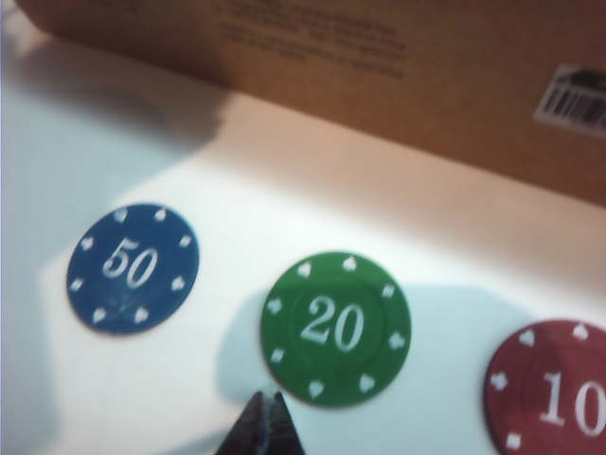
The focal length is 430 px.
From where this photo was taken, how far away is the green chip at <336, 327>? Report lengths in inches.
About 4.3 in.

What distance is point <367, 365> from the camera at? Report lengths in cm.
About 10.6 cm.

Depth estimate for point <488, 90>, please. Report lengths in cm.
About 9.7 cm.

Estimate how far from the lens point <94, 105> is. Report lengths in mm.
About 151 mm.

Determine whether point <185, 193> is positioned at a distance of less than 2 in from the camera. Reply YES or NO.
NO.

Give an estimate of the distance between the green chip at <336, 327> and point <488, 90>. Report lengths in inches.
About 2.6 in.

